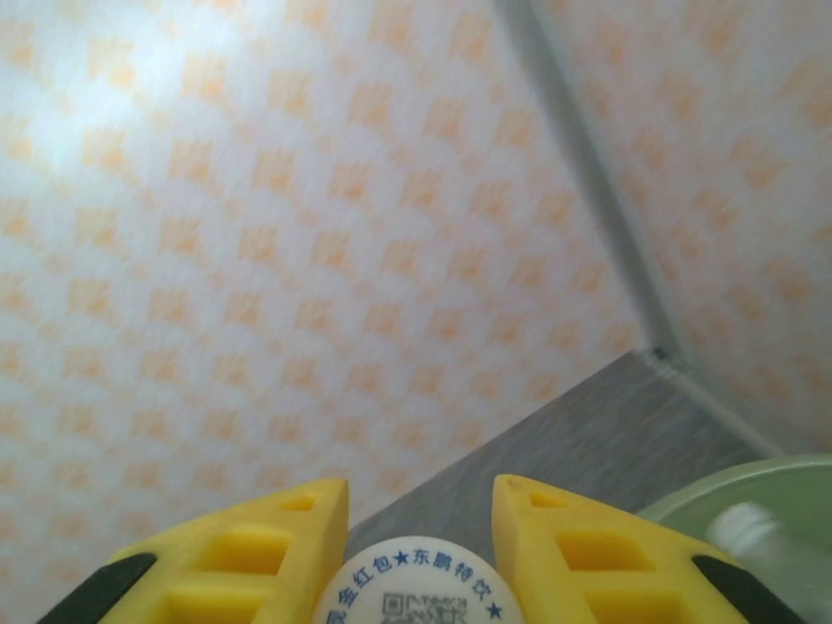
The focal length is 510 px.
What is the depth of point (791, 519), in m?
0.306
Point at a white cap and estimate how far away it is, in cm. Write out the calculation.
Position in the image: (406, 579)
Opposite edges: (330, 580), (502, 580)
Size in the image = 502 − 330 = 172 px
True size ≈ 2.3 cm
Distance = focal length × true size / size in the image = 510 × 2.3 / 172 = 6.8 cm
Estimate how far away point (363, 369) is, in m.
0.744
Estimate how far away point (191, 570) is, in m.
0.061
